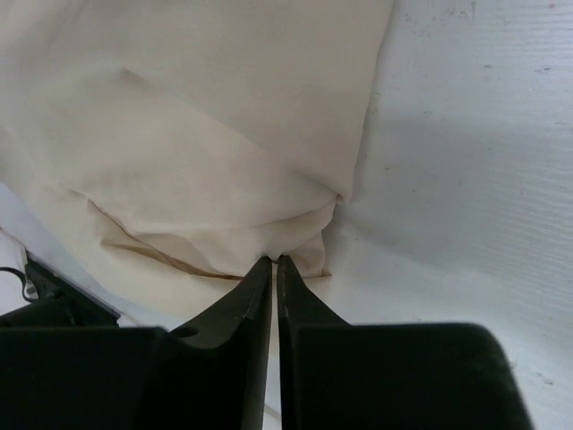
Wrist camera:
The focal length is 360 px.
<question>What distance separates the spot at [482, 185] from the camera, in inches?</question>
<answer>Maybe 5.6 in.</answer>
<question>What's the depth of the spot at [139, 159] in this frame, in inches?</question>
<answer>It's roughly 7.1 in from the lens.</answer>
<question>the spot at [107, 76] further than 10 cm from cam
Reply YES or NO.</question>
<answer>YES</answer>
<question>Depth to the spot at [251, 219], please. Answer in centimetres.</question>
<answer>Roughly 15.6 cm.</answer>
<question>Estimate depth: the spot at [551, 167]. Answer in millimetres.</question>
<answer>It's about 129 mm away.</answer>
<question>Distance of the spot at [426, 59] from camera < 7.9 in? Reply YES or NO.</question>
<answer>YES</answer>
